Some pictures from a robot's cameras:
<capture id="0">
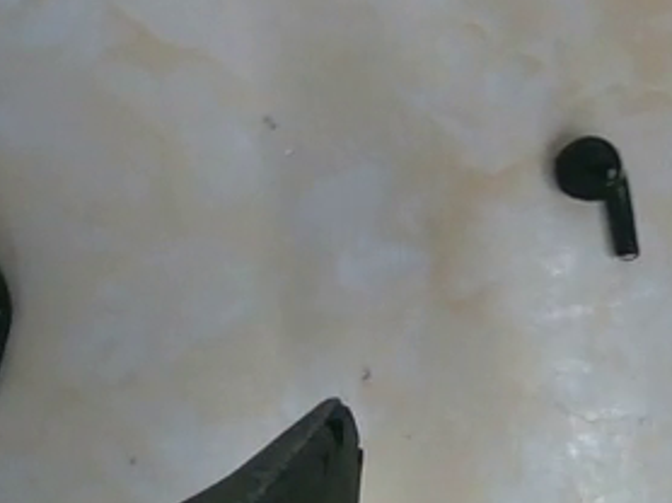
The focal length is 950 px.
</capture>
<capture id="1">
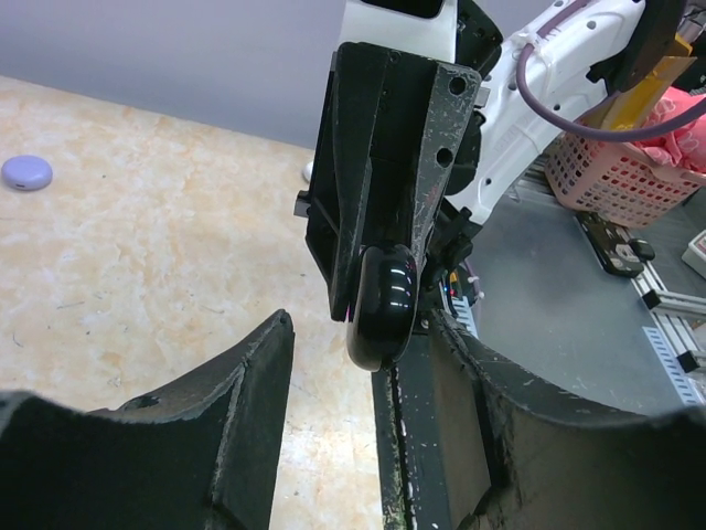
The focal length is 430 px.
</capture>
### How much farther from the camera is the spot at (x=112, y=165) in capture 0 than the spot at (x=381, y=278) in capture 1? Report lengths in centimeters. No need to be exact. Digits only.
7

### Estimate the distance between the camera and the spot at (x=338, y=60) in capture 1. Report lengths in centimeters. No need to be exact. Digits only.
19

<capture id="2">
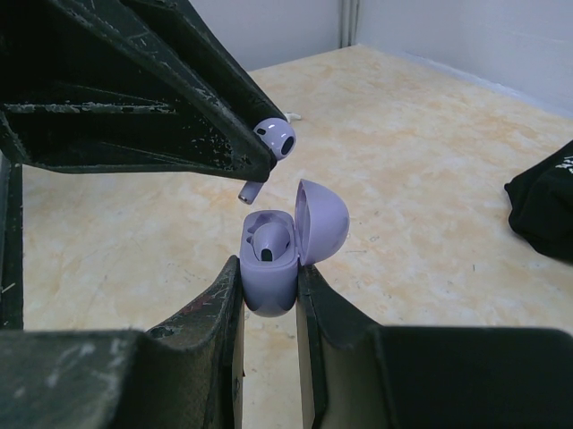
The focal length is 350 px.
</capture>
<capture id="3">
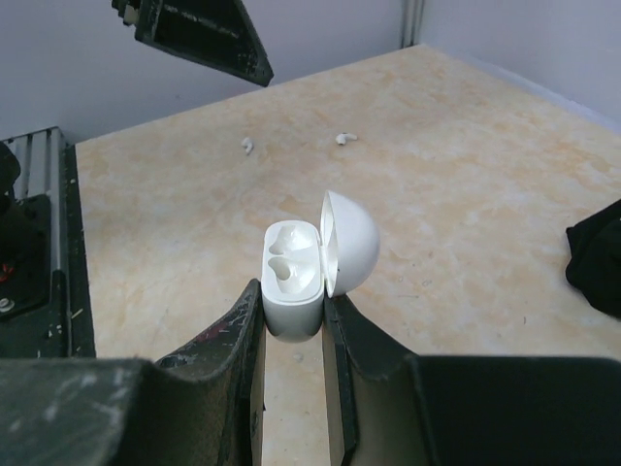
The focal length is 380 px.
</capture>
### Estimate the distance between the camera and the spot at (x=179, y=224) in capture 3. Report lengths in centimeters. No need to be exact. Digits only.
46

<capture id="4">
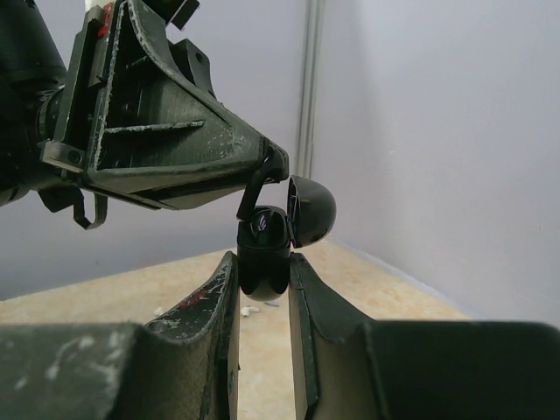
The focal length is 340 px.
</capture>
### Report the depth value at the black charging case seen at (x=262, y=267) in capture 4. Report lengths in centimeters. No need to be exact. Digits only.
12

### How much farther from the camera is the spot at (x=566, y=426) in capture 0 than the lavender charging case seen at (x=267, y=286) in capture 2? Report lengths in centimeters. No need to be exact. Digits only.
11

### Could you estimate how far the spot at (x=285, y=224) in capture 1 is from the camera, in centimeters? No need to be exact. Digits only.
61

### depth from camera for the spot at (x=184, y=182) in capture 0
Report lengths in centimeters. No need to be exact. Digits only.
21

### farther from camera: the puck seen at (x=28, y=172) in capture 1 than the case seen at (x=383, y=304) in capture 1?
Yes

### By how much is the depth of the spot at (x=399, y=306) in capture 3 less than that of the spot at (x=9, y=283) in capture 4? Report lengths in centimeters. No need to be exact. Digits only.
27

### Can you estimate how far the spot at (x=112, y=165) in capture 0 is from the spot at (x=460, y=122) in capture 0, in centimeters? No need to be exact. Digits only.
8

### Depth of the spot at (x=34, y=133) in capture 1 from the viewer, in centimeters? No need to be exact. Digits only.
57

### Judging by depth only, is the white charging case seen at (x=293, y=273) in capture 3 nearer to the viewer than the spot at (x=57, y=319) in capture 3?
Yes

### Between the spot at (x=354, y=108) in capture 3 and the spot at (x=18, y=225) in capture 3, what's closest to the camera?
spot at (x=18, y=225) in capture 3

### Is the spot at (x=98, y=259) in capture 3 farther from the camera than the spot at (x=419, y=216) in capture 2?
Yes

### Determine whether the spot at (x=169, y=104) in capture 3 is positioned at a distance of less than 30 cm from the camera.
No

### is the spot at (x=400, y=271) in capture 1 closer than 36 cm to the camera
Yes

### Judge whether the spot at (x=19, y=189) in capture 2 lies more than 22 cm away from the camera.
Yes

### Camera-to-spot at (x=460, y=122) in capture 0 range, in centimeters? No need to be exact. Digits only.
22

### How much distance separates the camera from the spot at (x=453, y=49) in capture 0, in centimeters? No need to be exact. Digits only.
22

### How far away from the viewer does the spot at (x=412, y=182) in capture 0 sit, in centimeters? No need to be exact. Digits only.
22

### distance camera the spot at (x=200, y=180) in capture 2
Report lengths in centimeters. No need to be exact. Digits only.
44

